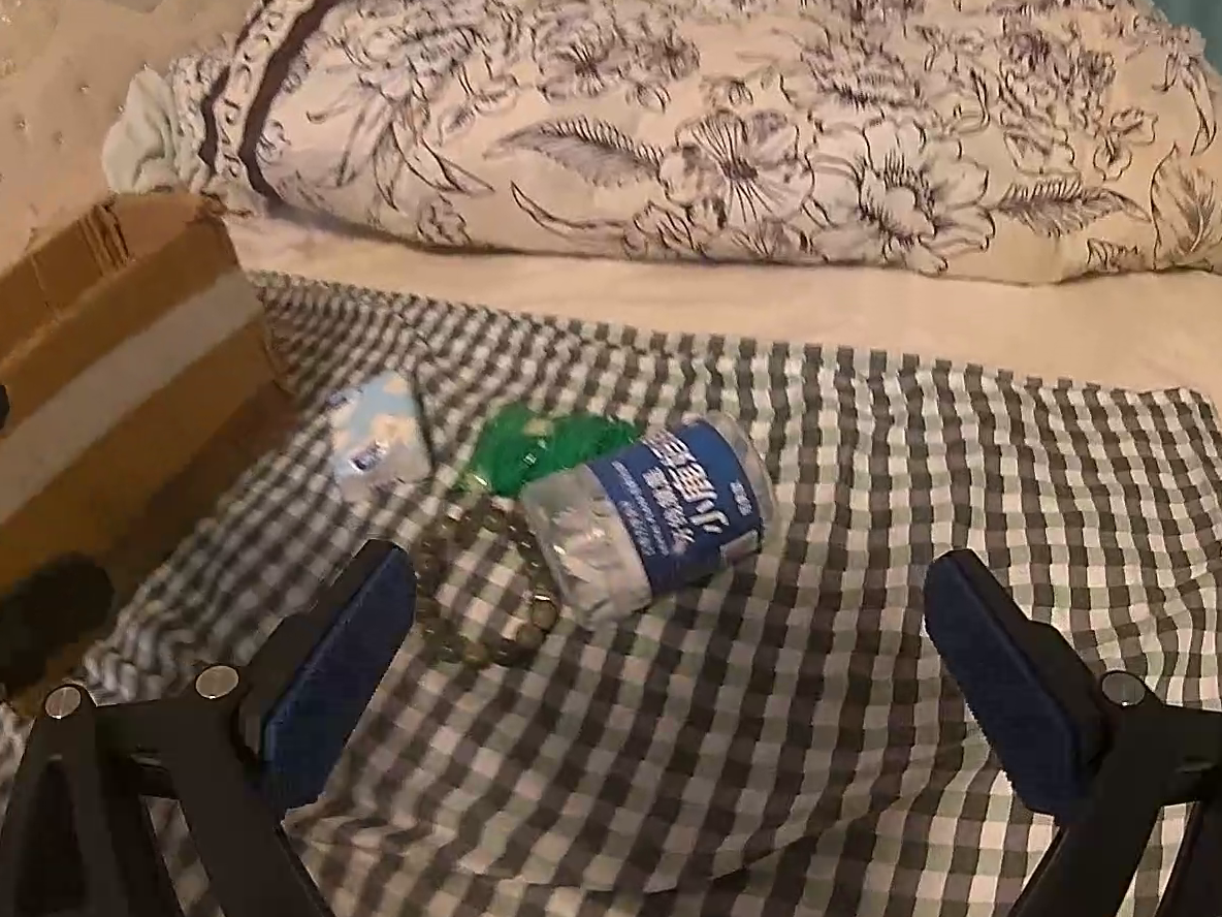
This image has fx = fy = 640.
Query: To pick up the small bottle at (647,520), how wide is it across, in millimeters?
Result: 57 millimeters
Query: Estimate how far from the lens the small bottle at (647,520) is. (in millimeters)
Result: 224 millimeters
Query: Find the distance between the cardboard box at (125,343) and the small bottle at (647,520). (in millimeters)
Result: 262 millimeters
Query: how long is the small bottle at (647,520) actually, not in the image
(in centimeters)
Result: 8.9 centimeters
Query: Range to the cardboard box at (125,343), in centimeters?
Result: 22.2 centimeters
